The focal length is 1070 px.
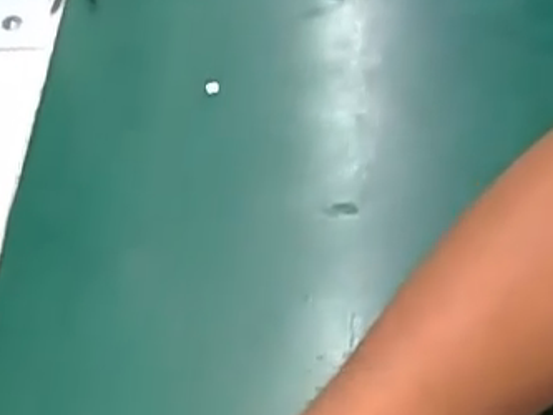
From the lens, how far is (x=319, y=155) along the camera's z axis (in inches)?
19.46

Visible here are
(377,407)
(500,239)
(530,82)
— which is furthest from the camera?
(530,82)

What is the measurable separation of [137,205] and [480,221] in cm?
16.9

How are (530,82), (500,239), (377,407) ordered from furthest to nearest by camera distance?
(530,82) > (500,239) > (377,407)

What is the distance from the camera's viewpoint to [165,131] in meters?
0.497

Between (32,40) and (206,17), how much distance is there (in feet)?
0.286

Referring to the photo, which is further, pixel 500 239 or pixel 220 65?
pixel 220 65

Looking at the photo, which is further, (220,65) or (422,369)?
(220,65)

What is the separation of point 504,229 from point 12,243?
0.216 meters

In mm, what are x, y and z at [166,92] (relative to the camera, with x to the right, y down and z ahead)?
(-52, -55, 511)

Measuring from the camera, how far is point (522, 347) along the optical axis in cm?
35.0

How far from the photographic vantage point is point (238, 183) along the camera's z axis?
486 mm

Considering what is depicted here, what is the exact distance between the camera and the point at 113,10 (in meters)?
0.546

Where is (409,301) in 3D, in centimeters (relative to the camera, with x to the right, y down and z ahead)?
(4.5, 3.2, 35.8)

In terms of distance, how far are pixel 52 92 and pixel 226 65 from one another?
0.272 ft

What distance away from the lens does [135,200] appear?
47.8 cm

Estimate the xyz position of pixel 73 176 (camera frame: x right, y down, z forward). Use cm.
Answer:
(-8.9, -1.4, 47.8)

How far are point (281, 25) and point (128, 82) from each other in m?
0.083

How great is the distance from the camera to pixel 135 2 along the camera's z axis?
21.64 inches

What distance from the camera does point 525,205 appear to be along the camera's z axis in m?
0.369

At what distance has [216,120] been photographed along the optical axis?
503 millimetres

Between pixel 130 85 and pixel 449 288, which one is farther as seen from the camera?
pixel 130 85

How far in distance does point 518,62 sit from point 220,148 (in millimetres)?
151
